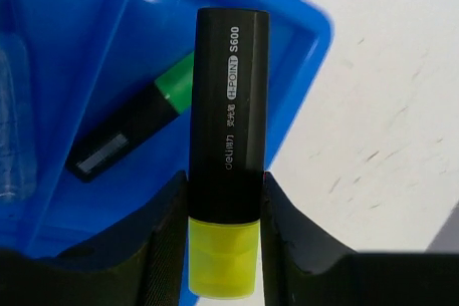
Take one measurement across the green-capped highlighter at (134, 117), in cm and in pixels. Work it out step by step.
True size: about 2.5 cm
Edge pixels: (124, 103), (150, 137)
Size in the image = sqrt((150 - 124)^2 + (137 - 103)^2) = 43 px
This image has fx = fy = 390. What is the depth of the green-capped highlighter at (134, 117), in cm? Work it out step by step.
Distance from the camera = focal length * true size / size in the image = 390 * 2.5 / 43 = 22.7 cm
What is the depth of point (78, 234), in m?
0.262
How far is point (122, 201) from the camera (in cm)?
26.8
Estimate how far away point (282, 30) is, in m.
0.207
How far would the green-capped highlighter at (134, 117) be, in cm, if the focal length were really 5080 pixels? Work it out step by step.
Distance from the camera = focal length * true size / size in the image = 5080 * 2.5 / 43 = 295.3 cm
